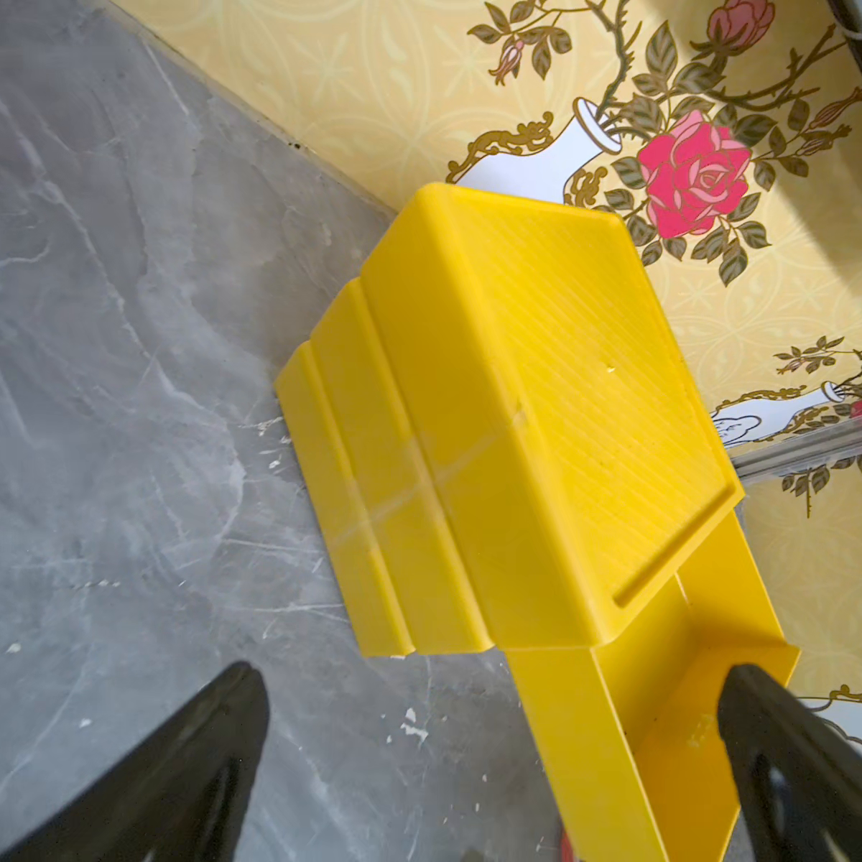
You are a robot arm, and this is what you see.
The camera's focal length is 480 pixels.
With respect to the fingers, the open drawer located at <570, 747> is located on the right.
In the gripper's forward direction, the gap from the tips to the open drawer located at <570, 747> measures 7.2 centimetres.
